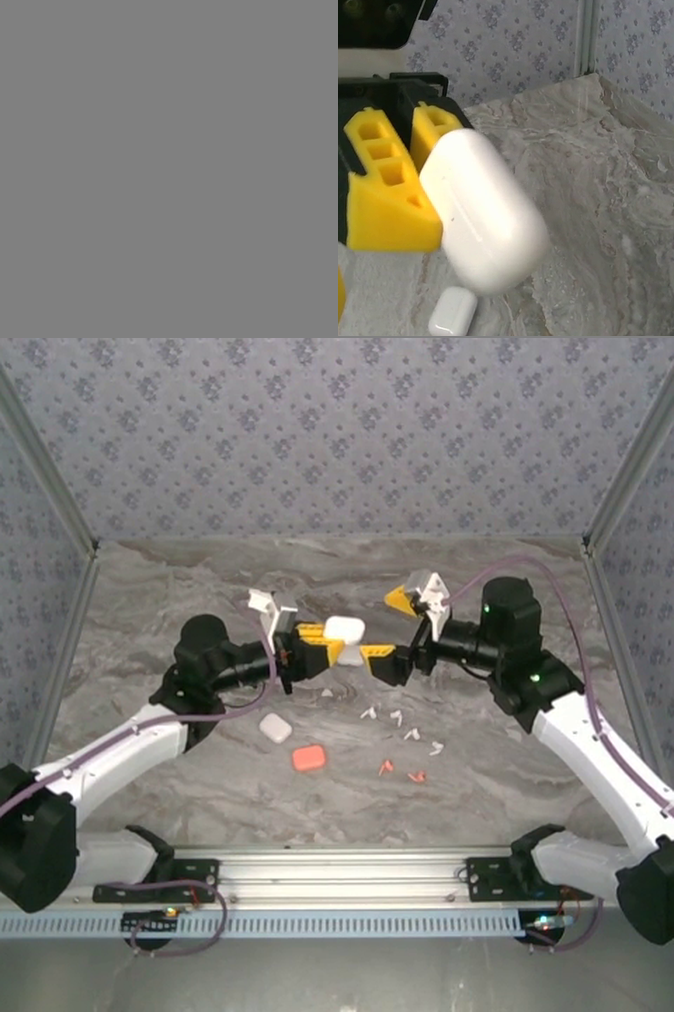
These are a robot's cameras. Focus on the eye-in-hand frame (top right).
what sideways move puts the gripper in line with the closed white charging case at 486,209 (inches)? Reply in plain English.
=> 0.4 inches to the left.
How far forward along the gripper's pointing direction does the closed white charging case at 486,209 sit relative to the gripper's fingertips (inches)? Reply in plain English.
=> I'd say 1.1 inches.
